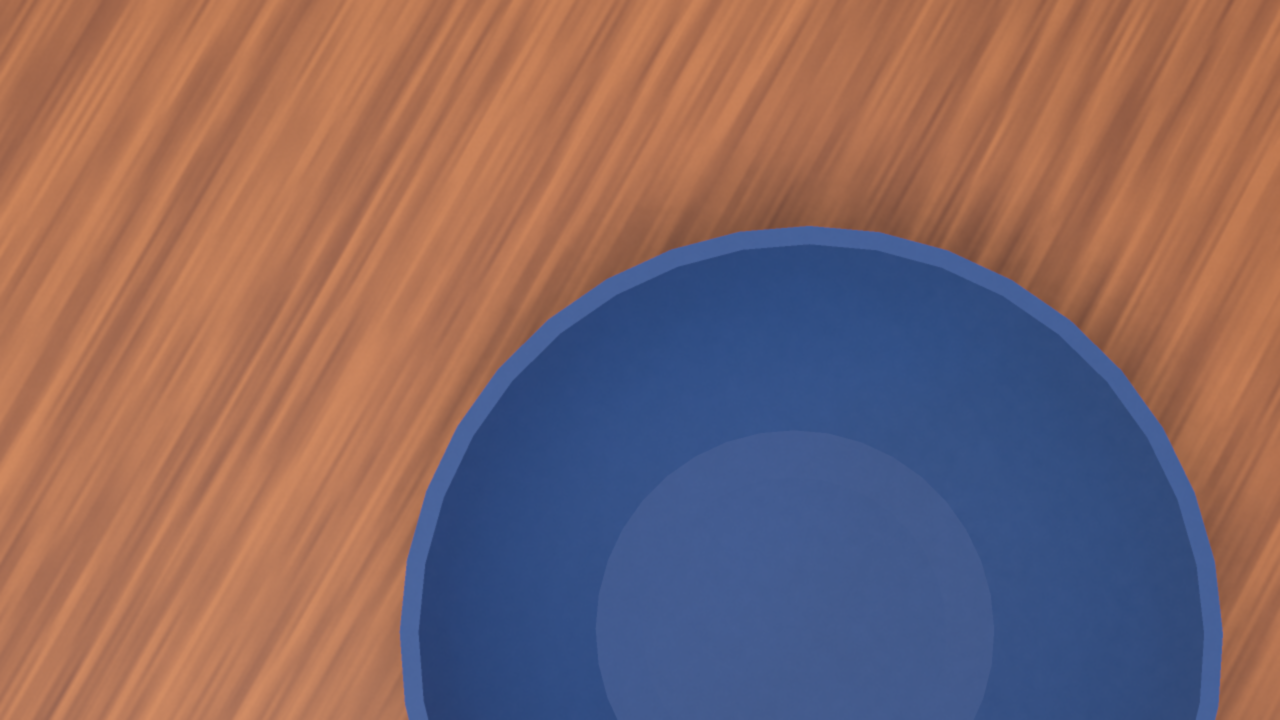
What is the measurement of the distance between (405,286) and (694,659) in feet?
0.28

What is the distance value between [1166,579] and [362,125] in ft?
0.53

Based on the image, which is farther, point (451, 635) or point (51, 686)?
point (51, 686)

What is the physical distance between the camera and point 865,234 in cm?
36.0

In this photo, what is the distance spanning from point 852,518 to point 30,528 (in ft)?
0.48

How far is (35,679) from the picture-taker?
392mm

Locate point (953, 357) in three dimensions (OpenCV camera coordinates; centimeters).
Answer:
(5.3, 0.0, 37.7)

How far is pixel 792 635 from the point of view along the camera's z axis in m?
0.39

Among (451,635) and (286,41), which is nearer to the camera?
(451,635)

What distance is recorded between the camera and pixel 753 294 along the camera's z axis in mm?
372

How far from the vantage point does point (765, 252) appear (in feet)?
1.18

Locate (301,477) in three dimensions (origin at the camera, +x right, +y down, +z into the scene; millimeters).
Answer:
(-60, 21, 396)

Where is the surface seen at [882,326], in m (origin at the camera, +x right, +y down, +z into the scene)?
(0.041, -0.006, 0.377)

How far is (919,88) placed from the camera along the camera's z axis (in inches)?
15.89

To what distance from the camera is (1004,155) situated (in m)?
0.40

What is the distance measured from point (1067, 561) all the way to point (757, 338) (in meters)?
0.07

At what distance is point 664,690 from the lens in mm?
388

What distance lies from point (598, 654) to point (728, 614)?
0.02 metres

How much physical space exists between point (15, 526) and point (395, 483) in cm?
6.8

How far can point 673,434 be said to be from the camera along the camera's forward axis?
1.274 ft
